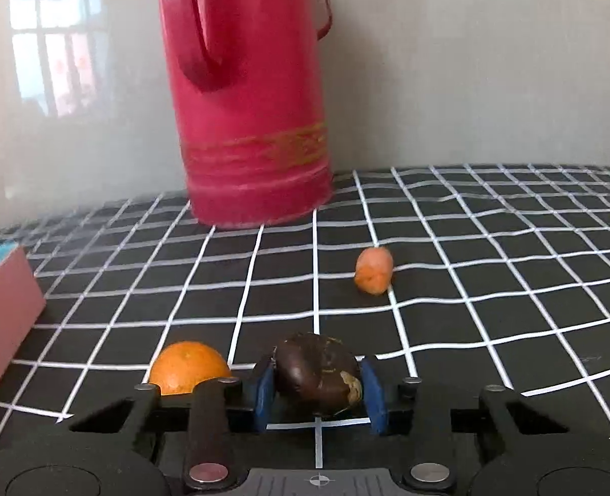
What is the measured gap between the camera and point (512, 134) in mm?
426

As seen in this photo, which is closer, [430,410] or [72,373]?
[430,410]

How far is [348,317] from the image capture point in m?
0.211

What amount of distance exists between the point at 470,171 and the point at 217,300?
0.332 meters

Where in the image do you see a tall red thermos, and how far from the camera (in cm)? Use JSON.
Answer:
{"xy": [248, 91], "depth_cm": 28.1}

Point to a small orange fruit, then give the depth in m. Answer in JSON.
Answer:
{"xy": [373, 270], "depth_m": 0.223}

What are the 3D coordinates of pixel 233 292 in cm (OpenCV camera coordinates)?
(-4.7, 2.9, 24.5)

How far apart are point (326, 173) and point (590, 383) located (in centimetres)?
28.5

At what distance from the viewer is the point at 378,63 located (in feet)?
1.298

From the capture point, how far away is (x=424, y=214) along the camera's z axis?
319mm

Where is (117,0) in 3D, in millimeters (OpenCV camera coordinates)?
(-235, -312, 351)

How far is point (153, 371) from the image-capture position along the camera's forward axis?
14.8 cm

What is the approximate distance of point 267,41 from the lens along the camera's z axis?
0.266m

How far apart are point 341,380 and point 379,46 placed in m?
0.390

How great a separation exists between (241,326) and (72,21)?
0.461m

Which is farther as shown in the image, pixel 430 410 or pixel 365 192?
pixel 365 192

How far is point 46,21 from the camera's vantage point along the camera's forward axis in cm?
35.1

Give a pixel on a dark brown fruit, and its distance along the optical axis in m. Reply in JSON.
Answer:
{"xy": [314, 373], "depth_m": 0.124}

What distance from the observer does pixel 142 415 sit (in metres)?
0.072

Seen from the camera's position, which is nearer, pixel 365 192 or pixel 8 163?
pixel 365 192
